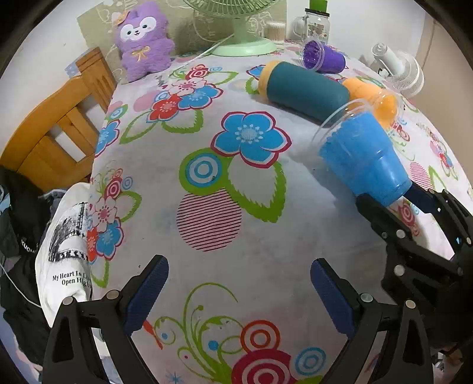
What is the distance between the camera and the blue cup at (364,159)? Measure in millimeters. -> approximately 106 millimeters
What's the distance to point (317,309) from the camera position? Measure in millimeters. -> approximately 116 millimeters
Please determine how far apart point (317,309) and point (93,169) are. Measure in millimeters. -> approximately 315 millimeters
